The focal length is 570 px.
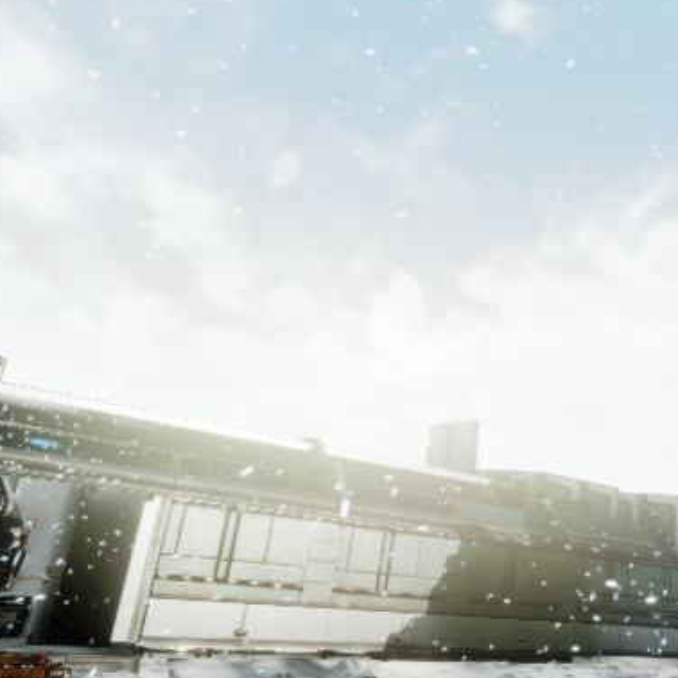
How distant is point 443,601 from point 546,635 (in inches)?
133

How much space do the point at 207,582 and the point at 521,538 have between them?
8.20 m

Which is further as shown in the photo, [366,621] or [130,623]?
[366,621]

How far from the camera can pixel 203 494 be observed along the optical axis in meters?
12.1

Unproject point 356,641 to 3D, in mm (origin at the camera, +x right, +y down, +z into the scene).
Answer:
(439, 6705, 12186)

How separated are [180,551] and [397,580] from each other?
4.83m

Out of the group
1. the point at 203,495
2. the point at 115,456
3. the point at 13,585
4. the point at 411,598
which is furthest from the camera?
the point at 115,456

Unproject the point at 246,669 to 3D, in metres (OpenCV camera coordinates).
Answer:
(-1.67, 6.33, 10.76)

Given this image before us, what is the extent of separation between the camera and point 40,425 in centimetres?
1297

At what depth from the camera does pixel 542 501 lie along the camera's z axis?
55.4 feet

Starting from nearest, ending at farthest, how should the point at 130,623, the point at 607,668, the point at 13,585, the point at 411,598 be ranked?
the point at 13,585 < the point at 130,623 < the point at 411,598 < the point at 607,668

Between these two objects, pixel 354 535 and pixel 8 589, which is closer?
pixel 8 589

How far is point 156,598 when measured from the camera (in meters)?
11.1

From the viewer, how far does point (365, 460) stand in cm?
1647

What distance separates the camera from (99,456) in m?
19.9

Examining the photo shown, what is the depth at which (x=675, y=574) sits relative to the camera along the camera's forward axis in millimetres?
16053

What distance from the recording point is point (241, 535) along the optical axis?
1182 cm

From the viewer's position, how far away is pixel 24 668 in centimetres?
890

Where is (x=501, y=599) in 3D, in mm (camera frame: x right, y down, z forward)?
(4166, 6716, 13683)

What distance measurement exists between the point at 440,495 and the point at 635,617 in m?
7.06

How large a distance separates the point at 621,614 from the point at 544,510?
11.8 ft

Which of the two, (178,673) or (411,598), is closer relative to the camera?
(178,673)

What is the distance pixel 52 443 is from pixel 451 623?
12323 mm
